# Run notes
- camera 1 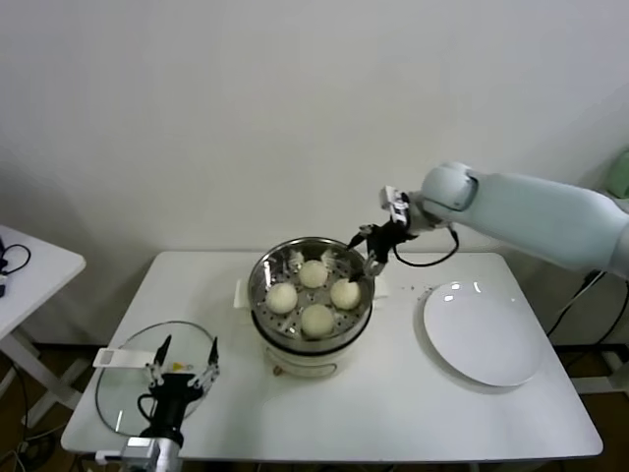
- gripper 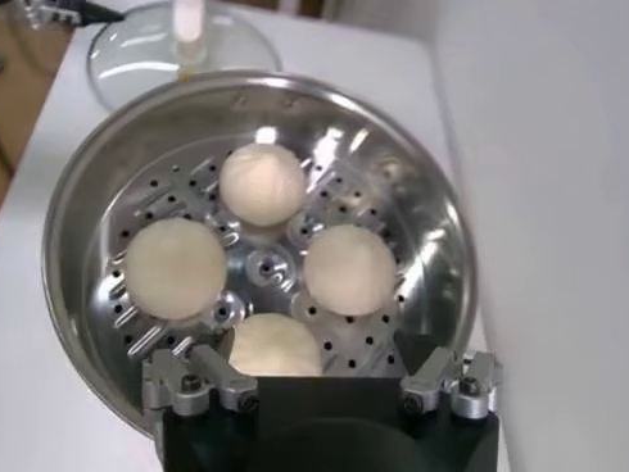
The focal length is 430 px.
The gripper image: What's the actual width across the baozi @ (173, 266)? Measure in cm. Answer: approximately 7.3 centimeters
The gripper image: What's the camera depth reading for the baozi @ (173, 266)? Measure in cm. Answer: approximately 29.4 centimeters
